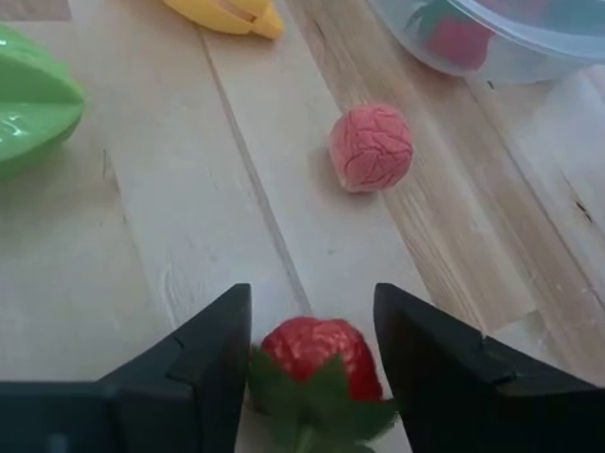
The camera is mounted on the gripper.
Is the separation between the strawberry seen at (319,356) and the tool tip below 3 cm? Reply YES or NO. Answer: YES.
